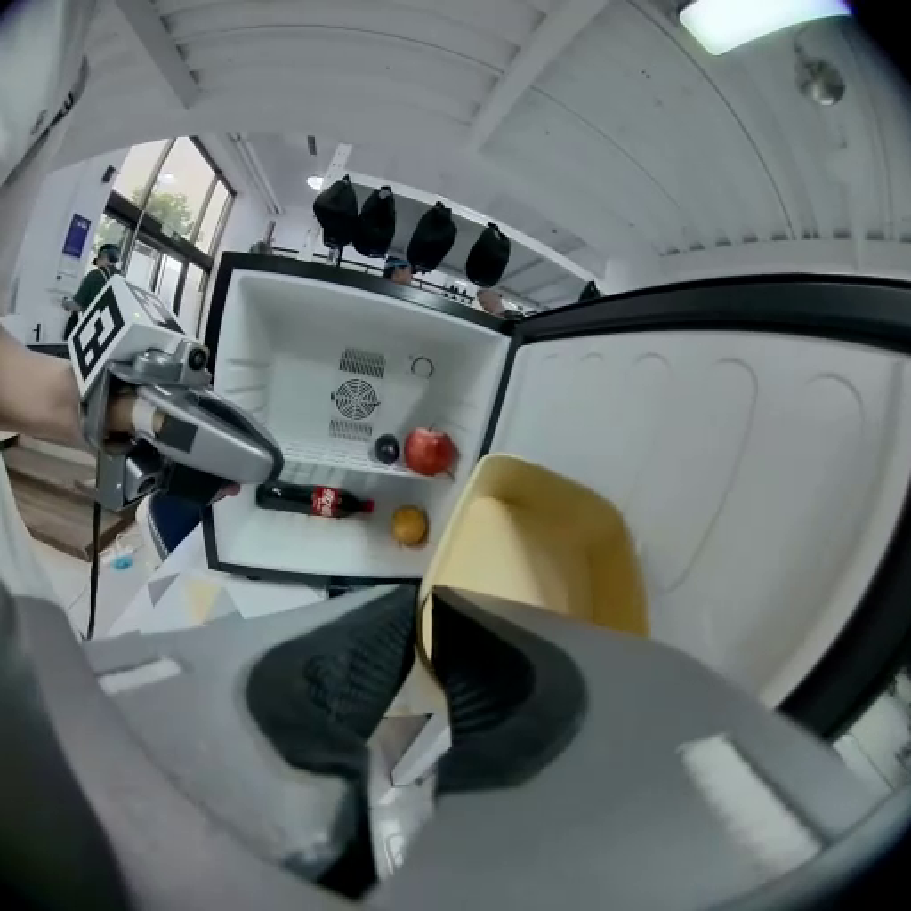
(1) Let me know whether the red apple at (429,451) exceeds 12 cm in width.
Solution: No.
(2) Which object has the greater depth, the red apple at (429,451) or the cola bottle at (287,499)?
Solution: The cola bottle is further.
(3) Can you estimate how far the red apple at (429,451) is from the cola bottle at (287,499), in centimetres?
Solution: About 32 cm, straight-line.
